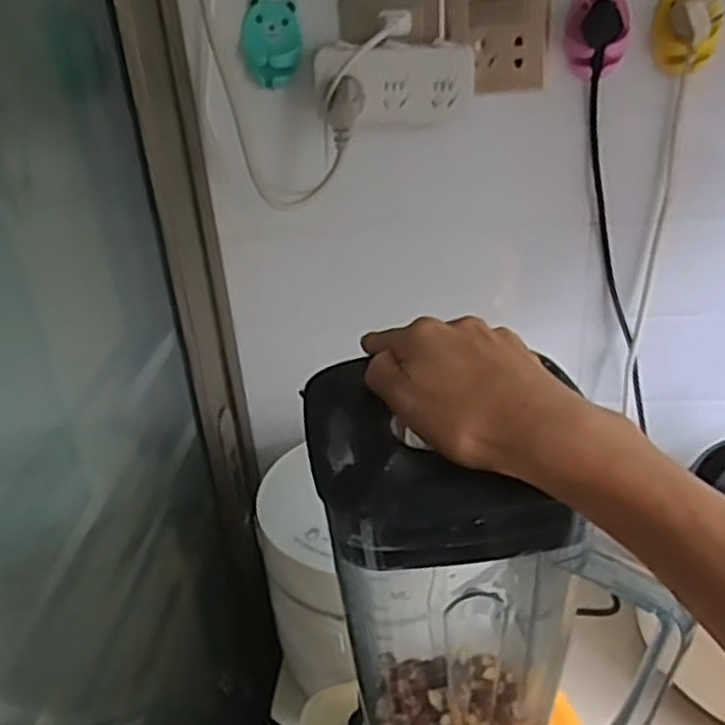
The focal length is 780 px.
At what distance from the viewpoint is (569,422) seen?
0.934 feet

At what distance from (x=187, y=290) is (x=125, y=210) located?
94mm

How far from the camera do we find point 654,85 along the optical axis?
0.680 meters

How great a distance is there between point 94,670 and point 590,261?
61.9cm

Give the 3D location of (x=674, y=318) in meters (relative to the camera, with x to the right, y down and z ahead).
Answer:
(0.418, -0.058, 1.050)

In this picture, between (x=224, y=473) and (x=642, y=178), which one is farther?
(x=224, y=473)

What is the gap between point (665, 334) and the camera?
3.454 ft

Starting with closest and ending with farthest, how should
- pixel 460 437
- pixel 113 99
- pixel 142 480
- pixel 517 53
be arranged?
pixel 460 437 → pixel 113 99 → pixel 517 53 → pixel 142 480

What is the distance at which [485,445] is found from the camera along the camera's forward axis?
29.6 cm

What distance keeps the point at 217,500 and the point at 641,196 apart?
510 mm

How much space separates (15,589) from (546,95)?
72.4 centimetres

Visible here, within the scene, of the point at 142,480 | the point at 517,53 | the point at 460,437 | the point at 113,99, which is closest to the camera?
the point at 460,437

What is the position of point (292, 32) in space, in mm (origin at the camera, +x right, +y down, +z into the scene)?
(-61, -287, 684)

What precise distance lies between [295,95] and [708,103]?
54.4cm

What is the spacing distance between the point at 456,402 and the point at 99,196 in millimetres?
454

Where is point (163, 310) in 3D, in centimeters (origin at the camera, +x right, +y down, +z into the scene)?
(-17.8, -4.6, 69.6)

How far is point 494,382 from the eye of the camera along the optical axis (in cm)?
30.8

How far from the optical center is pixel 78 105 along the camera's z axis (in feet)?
2.008

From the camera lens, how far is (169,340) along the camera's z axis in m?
0.708

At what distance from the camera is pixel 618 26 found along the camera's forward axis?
633 millimetres

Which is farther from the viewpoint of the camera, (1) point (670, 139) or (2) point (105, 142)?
(1) point (670, 139)

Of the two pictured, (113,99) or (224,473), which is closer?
(113,99)

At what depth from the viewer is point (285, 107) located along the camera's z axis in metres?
0.715
